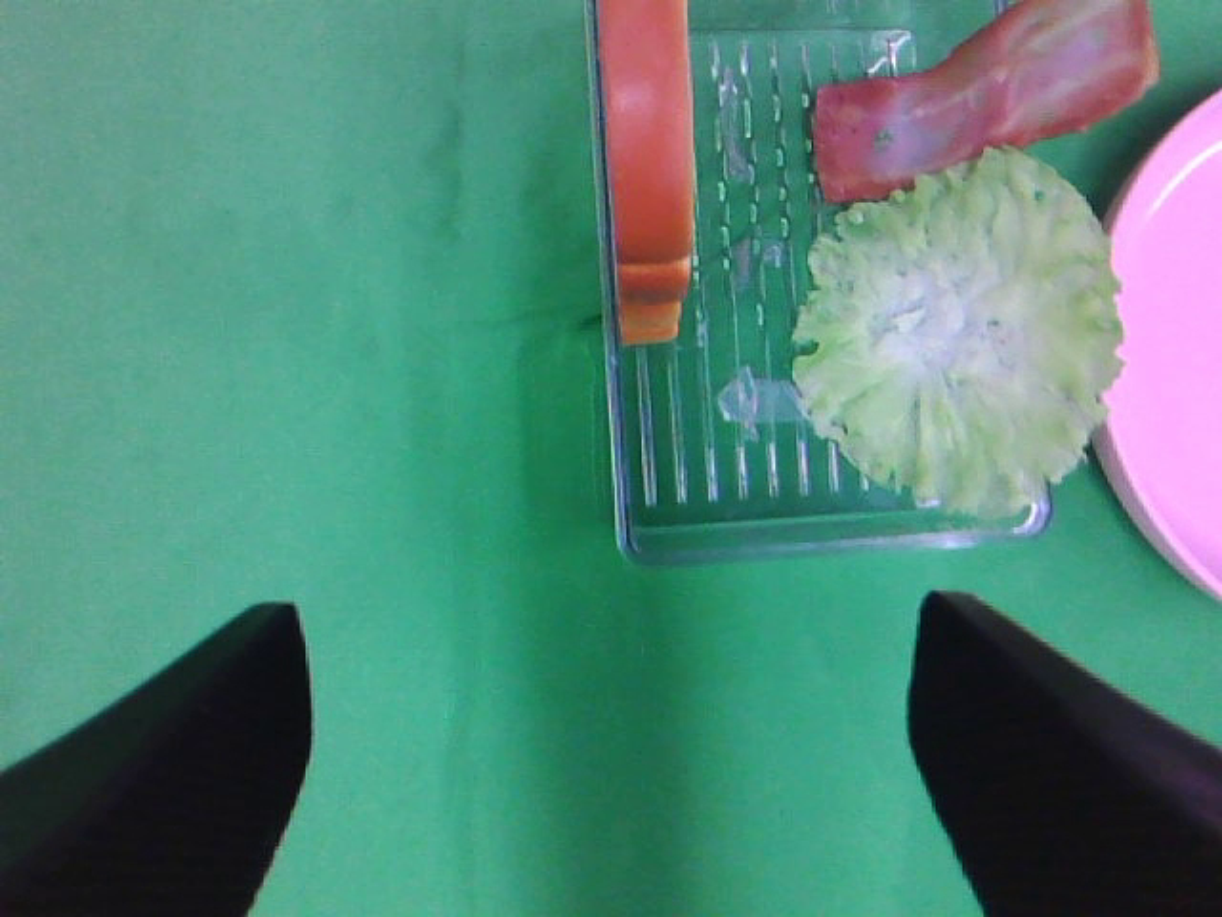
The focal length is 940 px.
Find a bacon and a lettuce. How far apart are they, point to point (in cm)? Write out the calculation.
Bacon: pixel (1051, 67), depth ≈ 28.2 cm
Lettuce: pixel (957, 333), depth ≈ 31.9 cm
Difference in the image plane ≈ 7.7 cm
Depth difference = 31.9 - 28.2 = 3.7 cm
Straight-line distance = √(difference in the image plane² + depth difference²) = √(7.7² + 3.7²) = 8.5 cm
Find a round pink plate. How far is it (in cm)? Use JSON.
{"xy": [1159, 438], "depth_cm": 34.4}
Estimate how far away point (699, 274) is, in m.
0.334
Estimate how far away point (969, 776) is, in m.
0.106
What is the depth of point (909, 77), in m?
0.341
